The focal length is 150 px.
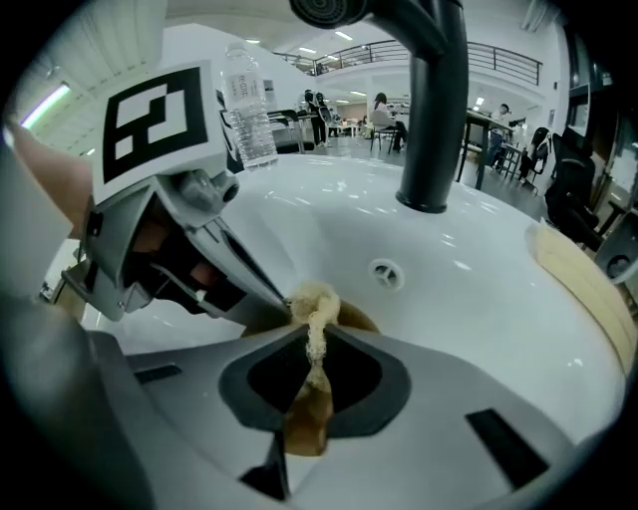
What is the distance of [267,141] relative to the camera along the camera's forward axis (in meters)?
0.21

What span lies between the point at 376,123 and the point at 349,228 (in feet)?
10.46

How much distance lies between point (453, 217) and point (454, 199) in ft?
0.09

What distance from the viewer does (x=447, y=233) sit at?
84 millimetres

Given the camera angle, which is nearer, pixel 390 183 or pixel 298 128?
pixel 390 183

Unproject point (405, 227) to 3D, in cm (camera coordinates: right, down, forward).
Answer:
(6.0, -1.6, 9.8)

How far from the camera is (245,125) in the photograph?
0.17 m

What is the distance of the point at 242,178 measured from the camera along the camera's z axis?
0.22 meters

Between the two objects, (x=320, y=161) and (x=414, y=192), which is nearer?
(x=414, y=192)

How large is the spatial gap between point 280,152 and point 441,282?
39.68 inches

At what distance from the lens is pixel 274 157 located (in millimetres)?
232

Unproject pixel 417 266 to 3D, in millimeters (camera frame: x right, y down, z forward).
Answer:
(61, 10, 85)

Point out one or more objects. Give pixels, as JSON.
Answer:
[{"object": "brown bowl", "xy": [305, 424]}]

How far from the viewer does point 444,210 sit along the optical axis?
0.09 m

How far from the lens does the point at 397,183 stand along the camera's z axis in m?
0.13

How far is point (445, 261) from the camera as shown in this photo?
77 millimetres

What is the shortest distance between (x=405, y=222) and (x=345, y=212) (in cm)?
4.8

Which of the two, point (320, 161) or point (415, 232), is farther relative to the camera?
point (320, 161)
